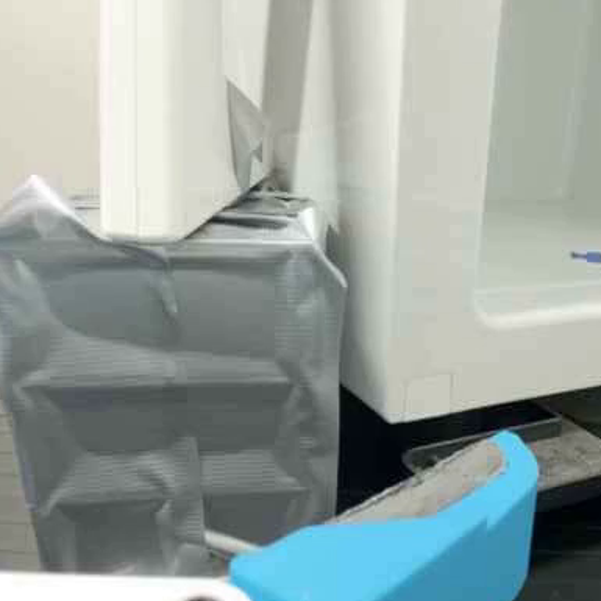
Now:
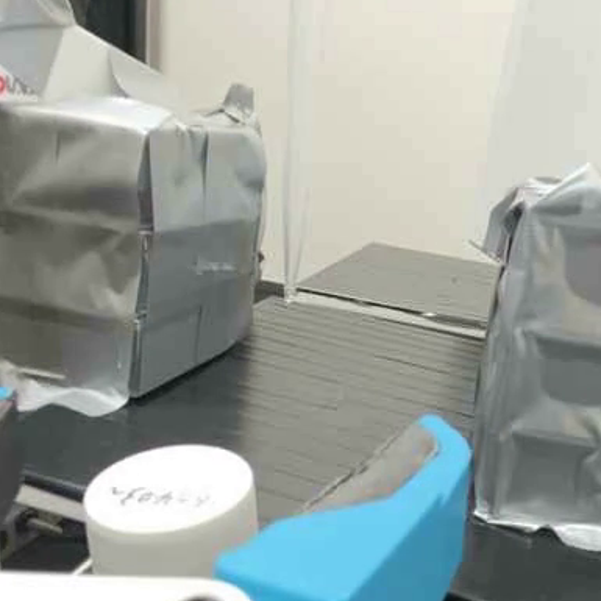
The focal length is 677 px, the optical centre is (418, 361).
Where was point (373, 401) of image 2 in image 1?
out of view
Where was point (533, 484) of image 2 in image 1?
[106, 553]
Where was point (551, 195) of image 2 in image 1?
out of view
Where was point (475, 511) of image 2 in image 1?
hidden
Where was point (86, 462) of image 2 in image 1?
out of view
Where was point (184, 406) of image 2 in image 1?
out of view
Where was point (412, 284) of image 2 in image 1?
hidden
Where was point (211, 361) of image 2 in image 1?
out of view
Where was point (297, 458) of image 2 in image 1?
out of view
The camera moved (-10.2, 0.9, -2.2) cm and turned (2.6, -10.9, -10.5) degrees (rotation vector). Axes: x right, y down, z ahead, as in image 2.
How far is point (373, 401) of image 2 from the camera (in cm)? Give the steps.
Same point in image 1: out of view, so can't triangulate
Depth by eye ≈ 32.6 cm
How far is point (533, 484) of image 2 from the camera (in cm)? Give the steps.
Same point in image 1: (106, 553)
Lens distortion: small
With the camera's turn undone = (106, 553) rotated by (-2.6, 10.9, 10.5) degrees = (218, 526)
Disparity in x = 218 − 533 = -315 px
Pixels from centre = 218 − 418 = -200 px
Depth = (focal length × move right − pixels from centre × move ahead) ÷ disparity = (677 × (-10.2) − (-200) × (-2.2)) ÷ (-315) = (-6905.4 − 440) ÷ (-315) = -7345.4 ÷ (-315) = 23.3 cm
